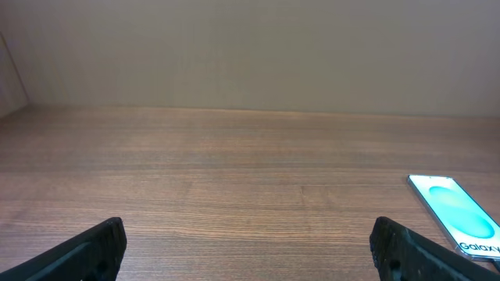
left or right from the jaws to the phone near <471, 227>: right
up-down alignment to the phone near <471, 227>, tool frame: 0.163 m down
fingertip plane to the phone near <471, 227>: 0.164 m
